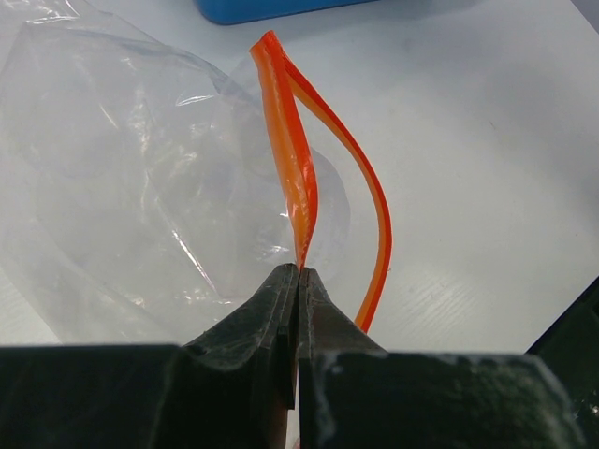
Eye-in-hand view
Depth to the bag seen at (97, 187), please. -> about 33.5cm
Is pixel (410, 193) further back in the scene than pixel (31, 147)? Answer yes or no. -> yes
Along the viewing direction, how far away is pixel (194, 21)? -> about 42.2cm
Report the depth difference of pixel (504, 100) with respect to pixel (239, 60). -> about 8.1cm
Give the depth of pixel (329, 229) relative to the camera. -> about 38.1cm
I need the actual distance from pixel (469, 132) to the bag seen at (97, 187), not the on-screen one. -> about 39.4cm
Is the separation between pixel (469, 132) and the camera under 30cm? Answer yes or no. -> no
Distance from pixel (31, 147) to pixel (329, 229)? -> about 26.0cm
